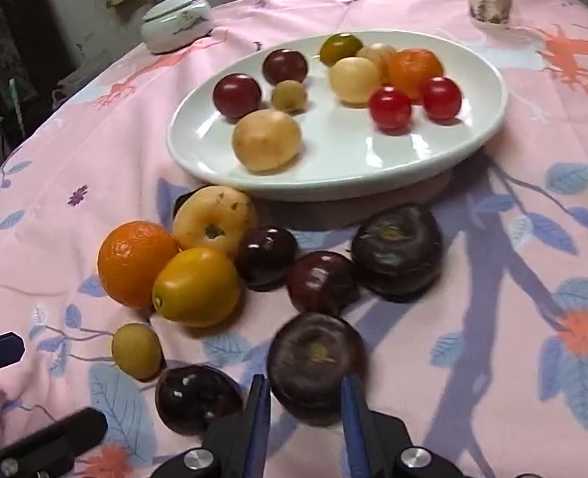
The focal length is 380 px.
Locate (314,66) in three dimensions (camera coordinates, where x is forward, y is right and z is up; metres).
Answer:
(0.351, 0.018, 0.171)

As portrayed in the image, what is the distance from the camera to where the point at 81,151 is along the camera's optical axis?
1.291 ft

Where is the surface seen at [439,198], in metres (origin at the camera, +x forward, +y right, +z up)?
(0.211, 0.084, 0.025)

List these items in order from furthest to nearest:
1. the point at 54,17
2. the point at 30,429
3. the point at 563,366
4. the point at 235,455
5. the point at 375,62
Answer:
the point at 54,17
the point at 375,62
the point at 30,429
the point at 563,366
the point at 235,455

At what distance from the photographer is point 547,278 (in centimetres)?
15.7

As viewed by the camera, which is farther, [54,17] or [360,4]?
[54,17]

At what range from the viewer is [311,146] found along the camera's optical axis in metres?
0.26

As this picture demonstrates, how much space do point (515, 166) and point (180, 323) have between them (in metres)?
0.22

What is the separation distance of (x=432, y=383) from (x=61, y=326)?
0.717ft

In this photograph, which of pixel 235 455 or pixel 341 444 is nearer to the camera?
pixel 235 455

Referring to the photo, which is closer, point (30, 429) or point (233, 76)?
point (30, 429)

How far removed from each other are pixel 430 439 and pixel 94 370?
0.565 ft

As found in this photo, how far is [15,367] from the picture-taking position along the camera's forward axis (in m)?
0.19

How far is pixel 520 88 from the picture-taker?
0.897ft

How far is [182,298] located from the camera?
162 mm

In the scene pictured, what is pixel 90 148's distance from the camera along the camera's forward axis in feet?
1.28

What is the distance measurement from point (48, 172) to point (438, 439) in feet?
1.53

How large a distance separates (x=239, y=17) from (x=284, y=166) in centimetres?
55.6

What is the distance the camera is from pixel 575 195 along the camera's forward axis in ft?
0.60

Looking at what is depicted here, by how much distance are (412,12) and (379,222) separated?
0.46 meters

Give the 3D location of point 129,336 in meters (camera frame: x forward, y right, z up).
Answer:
(0.168, -0.079, -0.044)

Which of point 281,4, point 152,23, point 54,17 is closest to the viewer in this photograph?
point 152,23

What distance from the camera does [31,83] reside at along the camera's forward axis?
4.344 feet
